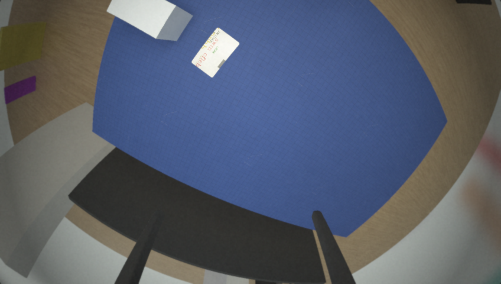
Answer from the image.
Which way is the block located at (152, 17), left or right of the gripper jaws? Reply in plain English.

The block located at (152, 17) lies to the gripper's left.

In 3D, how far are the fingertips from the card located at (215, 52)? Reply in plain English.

The card located at (215, 52) sits 12.0in from the gripper's fingertips.

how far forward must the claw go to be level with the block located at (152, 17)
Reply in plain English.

The block located at (152, 17) lies ahead of the gripper tips, along the gripper axis, by 7.6in.

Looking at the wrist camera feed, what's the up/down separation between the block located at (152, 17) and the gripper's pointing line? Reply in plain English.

Aligning the fingers with the block located at (152, 17), as seen in the wrist camera, takes a vertical move of 6.6in up.

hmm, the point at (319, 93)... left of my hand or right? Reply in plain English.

Measured against the claw, the point at (319, 93) lies right.

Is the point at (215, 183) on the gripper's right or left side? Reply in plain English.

To line up with the point at (215, 183), the gripper must shift left.

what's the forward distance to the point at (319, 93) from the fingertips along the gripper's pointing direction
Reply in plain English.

For the fingertips to be even with the point at (319, 93), the arm must advance 11.1in.

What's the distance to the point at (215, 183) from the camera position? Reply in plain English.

The camera is separated from the point at (215, 183) by 17.9in.

